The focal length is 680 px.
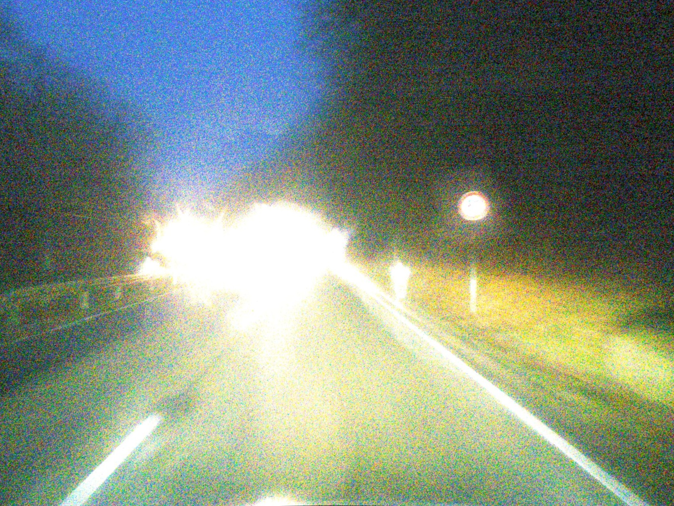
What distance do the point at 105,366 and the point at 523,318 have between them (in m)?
7.11

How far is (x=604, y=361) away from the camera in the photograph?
294 inches

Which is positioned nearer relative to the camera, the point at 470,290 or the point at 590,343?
the point at 590,343

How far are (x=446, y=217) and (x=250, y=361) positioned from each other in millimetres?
7177

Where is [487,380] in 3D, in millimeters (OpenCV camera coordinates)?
(1794, 1446, 8112)

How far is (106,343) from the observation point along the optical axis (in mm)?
10835

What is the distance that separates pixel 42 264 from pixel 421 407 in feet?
70.0

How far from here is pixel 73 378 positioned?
7840 mm

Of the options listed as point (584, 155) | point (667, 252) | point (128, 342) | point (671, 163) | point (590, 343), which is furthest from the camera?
point (584, 155)

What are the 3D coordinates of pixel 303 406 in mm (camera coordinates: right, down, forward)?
(-332, 1435, 6684)

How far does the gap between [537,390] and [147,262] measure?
19093 millimetres

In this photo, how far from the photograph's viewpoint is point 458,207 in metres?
14.9

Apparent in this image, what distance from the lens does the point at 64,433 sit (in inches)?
230

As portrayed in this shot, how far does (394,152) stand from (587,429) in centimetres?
962

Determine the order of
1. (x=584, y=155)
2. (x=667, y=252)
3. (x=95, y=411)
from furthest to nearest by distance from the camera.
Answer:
(x=584, y=155)
(x=667, y=252)
(x=95, y=411)

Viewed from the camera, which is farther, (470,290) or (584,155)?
(584,155)

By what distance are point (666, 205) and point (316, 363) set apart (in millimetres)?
8572

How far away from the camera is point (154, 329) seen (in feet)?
42.5

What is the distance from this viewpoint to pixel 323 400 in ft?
22.8

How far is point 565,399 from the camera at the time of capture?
6.67 m

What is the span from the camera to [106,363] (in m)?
9.01

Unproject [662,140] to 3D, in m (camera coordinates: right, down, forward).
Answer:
(6.44, -2.12, 13.47)

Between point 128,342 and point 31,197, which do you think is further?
point 31,197
